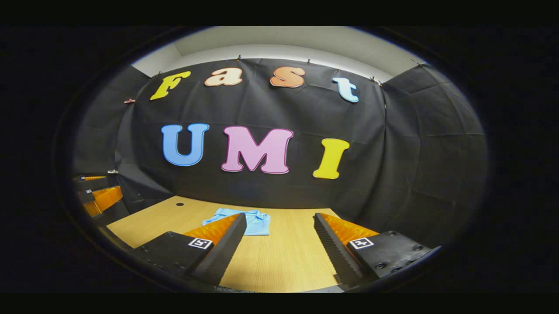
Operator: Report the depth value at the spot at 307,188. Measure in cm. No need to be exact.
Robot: That's 80 cm.
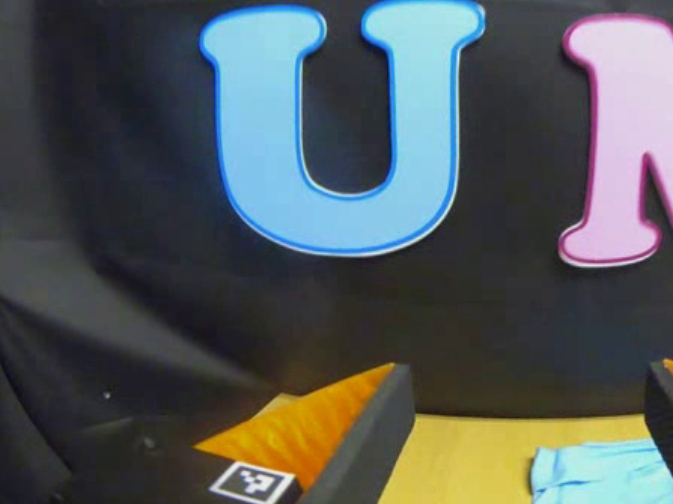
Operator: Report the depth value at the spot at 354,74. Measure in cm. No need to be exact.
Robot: That's 49 cm.
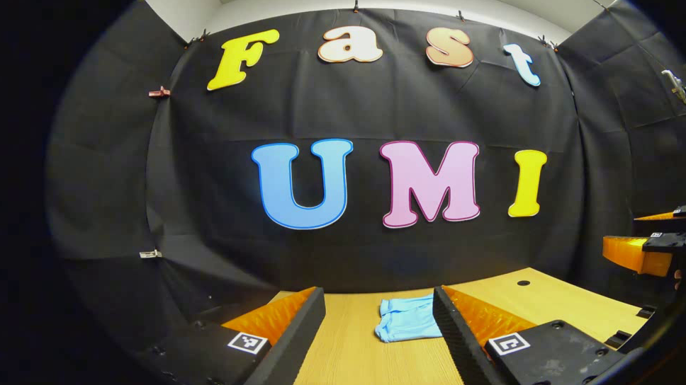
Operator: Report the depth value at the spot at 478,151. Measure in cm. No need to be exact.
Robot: That's 69 cm.
